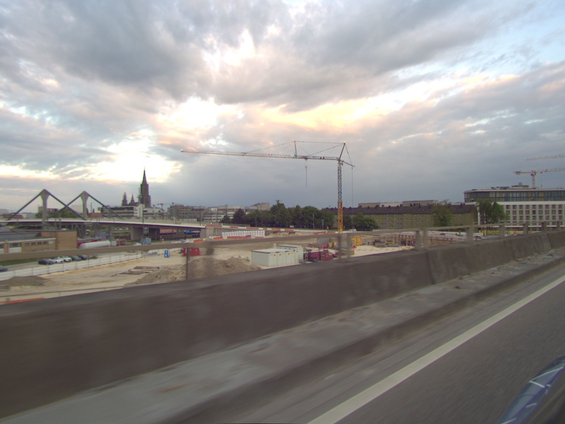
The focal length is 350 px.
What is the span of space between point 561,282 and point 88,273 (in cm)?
8466

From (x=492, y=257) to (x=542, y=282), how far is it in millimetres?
1041

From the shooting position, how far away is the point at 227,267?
48.3 metres

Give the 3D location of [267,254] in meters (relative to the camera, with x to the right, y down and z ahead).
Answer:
(-3.15, 8.28, 71.35)

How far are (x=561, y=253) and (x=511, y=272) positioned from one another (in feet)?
16.5

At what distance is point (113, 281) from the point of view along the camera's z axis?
5891cm

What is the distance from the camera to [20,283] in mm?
56996

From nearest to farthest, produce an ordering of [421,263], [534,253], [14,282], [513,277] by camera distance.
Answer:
[421,263], [513,277], [534,253], [14,282]

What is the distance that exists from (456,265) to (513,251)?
3661 millimetres

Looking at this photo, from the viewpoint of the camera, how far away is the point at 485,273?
746cm

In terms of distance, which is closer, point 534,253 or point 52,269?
point 534,253

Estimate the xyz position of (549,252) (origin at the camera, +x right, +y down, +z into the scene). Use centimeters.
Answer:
(829, 120, 1154)

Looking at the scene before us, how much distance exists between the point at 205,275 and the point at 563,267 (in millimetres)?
41261

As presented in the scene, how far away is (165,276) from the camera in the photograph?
45296mm

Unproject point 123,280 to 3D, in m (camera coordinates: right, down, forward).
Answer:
(-27.78, 11.48, 59.34)

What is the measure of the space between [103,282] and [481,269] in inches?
2371

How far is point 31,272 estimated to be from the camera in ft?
230

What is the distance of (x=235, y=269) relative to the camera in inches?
1895

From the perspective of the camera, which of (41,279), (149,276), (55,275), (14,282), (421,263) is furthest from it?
(55,275)

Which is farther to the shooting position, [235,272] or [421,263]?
[235,272]

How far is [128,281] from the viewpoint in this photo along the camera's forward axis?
5816 cm

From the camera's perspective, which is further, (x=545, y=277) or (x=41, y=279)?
(x=41, y=279)

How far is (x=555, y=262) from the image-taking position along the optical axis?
9.77 metres
